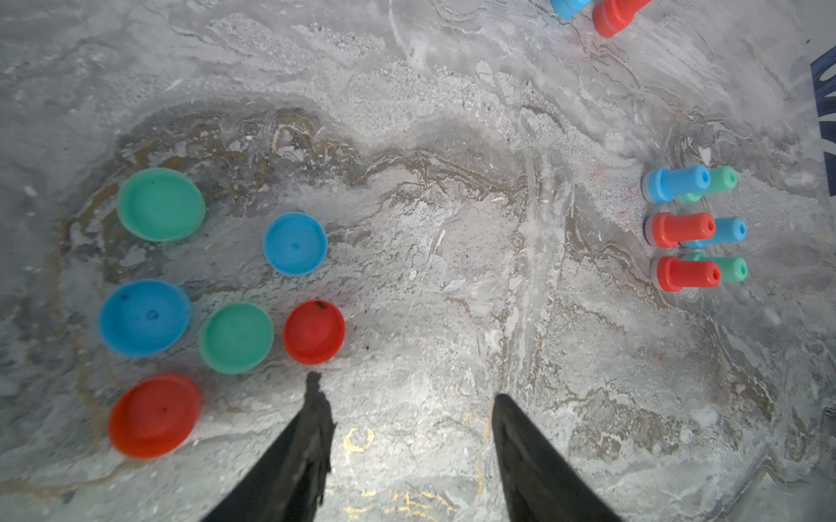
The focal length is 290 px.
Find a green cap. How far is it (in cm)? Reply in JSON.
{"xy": [236, 338], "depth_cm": 12.1}
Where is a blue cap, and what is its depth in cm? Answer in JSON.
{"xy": [294, 244], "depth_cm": 13.2}
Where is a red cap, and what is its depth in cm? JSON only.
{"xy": [314, 331], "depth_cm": 13.2}
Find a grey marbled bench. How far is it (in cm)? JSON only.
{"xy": [451, 135], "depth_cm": 17.2}
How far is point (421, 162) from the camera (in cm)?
16.3
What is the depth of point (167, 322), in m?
0.113
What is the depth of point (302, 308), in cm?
13.1
